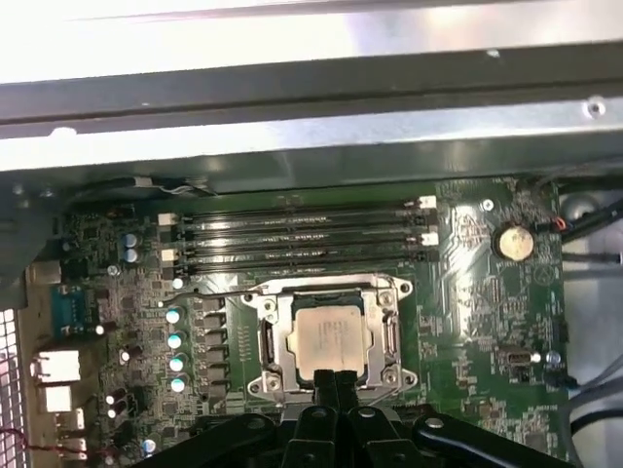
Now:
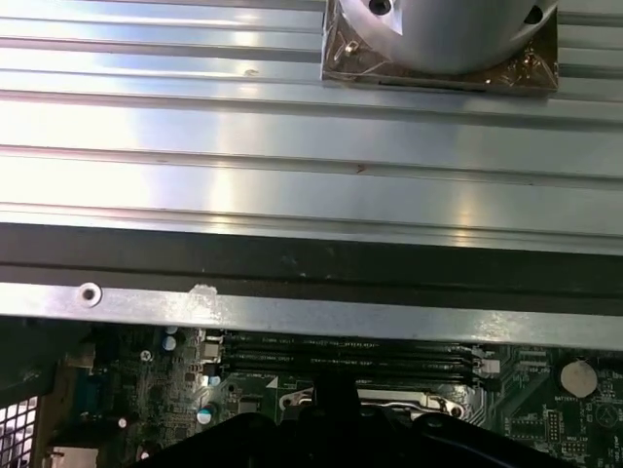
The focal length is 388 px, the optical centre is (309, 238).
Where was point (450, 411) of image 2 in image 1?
[399, 289]
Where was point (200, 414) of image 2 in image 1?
[168, 315]
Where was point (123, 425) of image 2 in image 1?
[101, 332]
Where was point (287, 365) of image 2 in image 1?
[244, 262]
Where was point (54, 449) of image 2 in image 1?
[40, 355]
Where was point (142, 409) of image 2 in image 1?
[118, 318]
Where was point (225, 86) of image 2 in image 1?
out of view
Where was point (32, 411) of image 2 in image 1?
[11, 323]
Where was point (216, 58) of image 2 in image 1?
out of view
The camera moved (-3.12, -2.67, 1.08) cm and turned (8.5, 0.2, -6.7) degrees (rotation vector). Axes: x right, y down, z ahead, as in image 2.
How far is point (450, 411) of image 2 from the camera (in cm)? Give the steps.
In image 1: (399, 289)
Lens distortion: small
Without the rotation = (399, 289) rotated by (-8.5, -0.2, 6.7) degrees = (390, 360)
Parallax in x = 390 - 450 = -60 px
Pixels from centre = 390 - 309 = 81 px
Depth = (focal length × move right - pixels from centre × move ahead) / parallax = (388 × (-3.12) - 81 × 1.08) / (-60) = (-1210.56 - 87.48) / (-60) = -1298.04 / (-60) = 21.6 cm
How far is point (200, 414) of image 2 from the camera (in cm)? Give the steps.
In image 1: (168, 315)
Lens distortion: small
Without the rotation = (168, 315) rotated by (-8.5, -0.2, 6.7) degrees = (149, 359)
Parallax in y = 359 - 414 = -55 px
Pixels from centre = 359 - 238 = 121 px
Depth = (focal length × move down - pixels from centre × move ahead) / parallax = (388 × (-2.67) - 121 × 1.08) / (-55) = (-1035.96 - 130.68) / (-55) = -1166.64 / (-55) = 21.2 cm
